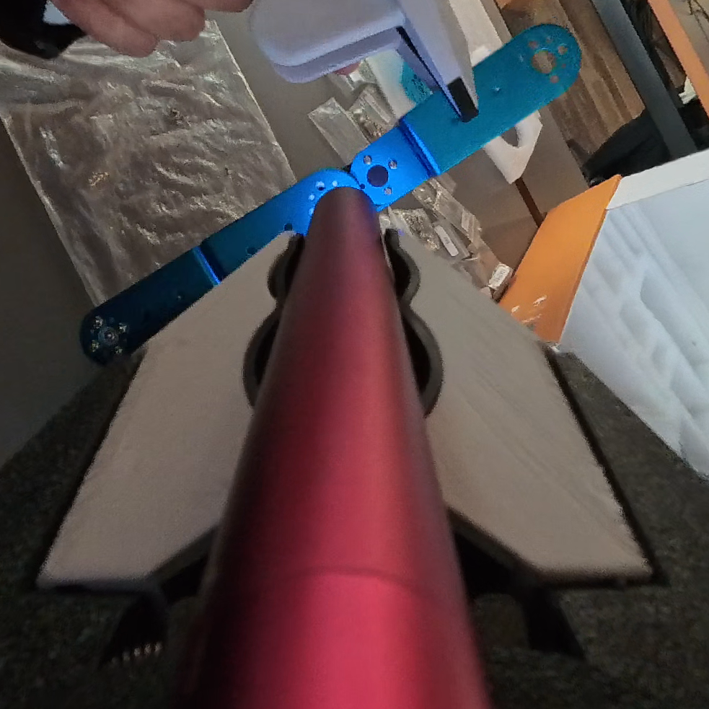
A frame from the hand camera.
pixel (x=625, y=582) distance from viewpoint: 6.6 centimetres
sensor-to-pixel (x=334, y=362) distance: 7.5 centimetres
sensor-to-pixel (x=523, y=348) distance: 9.6 centimetres
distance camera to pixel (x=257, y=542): 5.4 centimetres
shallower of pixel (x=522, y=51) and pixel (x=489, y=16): Pixel (x=522, y=51)
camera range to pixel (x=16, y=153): 29.2 centimetres
